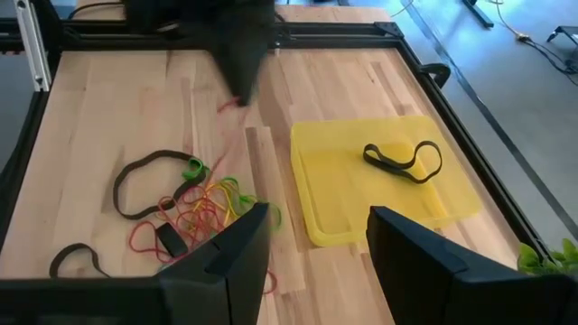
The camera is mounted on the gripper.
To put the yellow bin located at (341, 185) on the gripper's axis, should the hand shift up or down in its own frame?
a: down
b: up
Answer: a
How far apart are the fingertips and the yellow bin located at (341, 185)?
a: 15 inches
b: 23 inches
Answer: a
